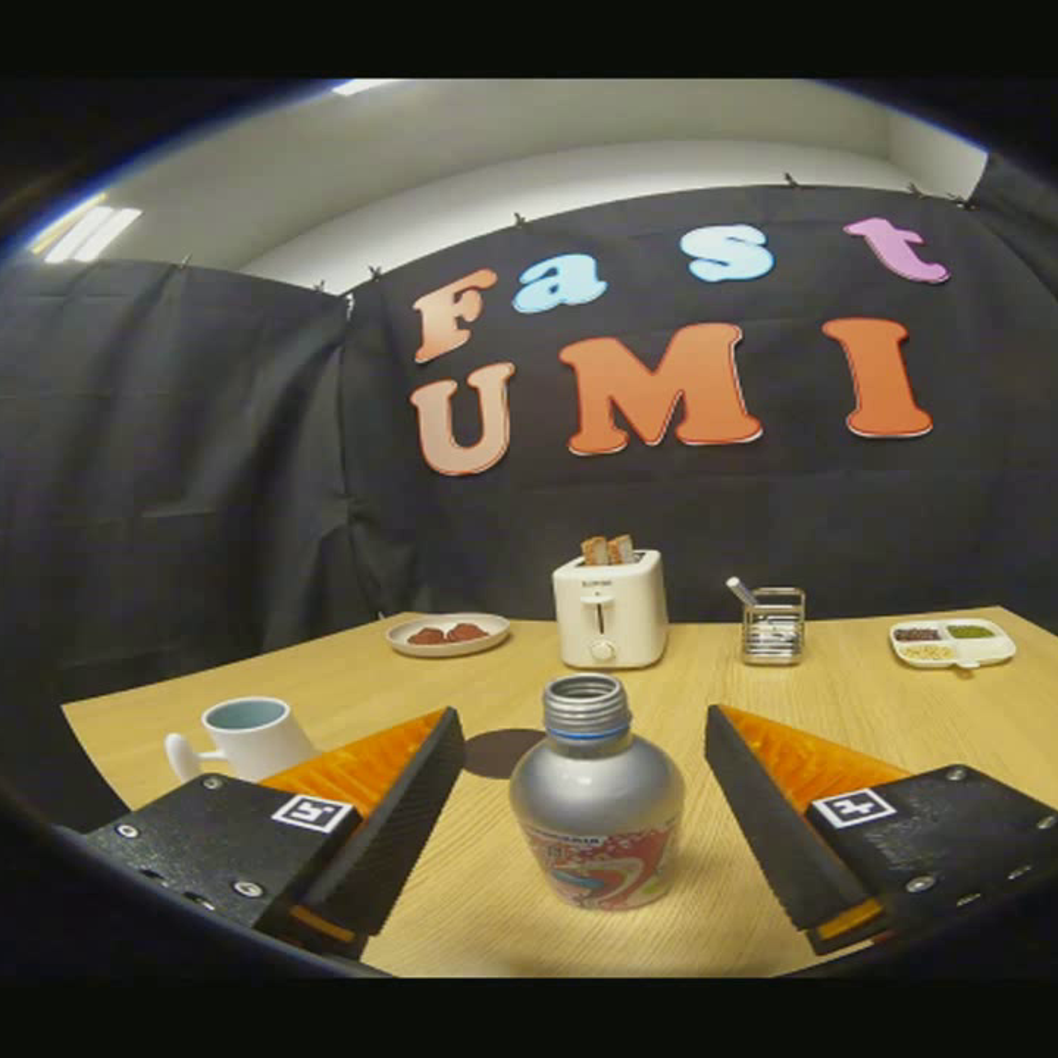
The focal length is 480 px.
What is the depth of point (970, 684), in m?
0.352
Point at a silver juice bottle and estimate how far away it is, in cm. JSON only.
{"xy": [598, 783], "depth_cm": 15.2}
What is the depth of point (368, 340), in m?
1.074
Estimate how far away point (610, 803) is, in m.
0.148
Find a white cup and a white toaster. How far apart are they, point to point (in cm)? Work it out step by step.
White cup: pixel (253, 732), depth ≈ 25.1 cm
White toaster: pixel (612, 600), depth ≈ 58.0 cm
Gap in the image plane ≈ 27.4 cm
Depth gap = 58.0 − 25.1 = 32.9 cm
Distance = √(gap in the image plane² + depth gap²) = √(27.4² + 32.9²) = 42.8 cm
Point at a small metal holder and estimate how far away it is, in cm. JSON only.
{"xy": [775, 612], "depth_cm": 57.7}
